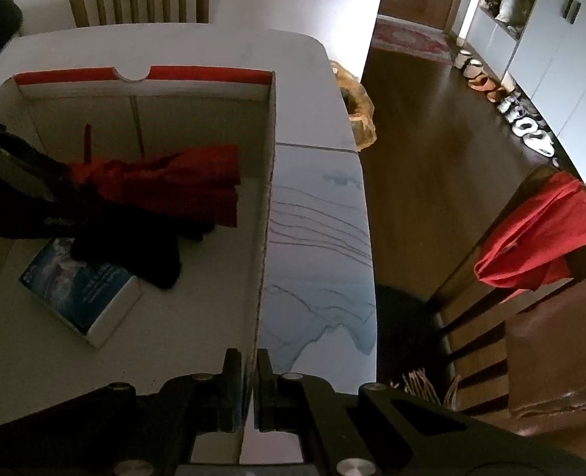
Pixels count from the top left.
<question>Tell me the distance from the camera to the blue-covered paperback book located at (82, 285).
A: 436 millimeters
B: 101 millimeters
C: 906 millimeters
D: 210 millimeters</question>
<answer>D</answer>
<question>Tell me the distance from the camera to point (535, 242).
A: 401 millimeters
B: 701 millimeters
C: 230 millimeters</question>
<answer>A</answer>
<question>Tell me the distance from the camera to point (491, 400).
A: 267 millimeters
B: 472 millimeters</question>
<answer>B</answer>
<question>Tell me the distance from the camera to point (38, 156).
A: 305 millimeters
B: 187 millimeters</question>
<answer>B</answer>
<question>Tell me the distance from the camera to point (113, 475).
A: 27 millimeters
B: 44 millimeters</question>
<answer>B</answer>
<question>Tell me the distance from the camera to point (368, 175).
A: 472 millimeters
B: 819 millimeters
C: 1420 millimeters</question>
<answer>C</answer>
<question>Which sits further from the lens, point (105, 352) or point (466, 136)?
A: point (466, 136)
B: point (105, 352)</question>
<answer>A</answer>
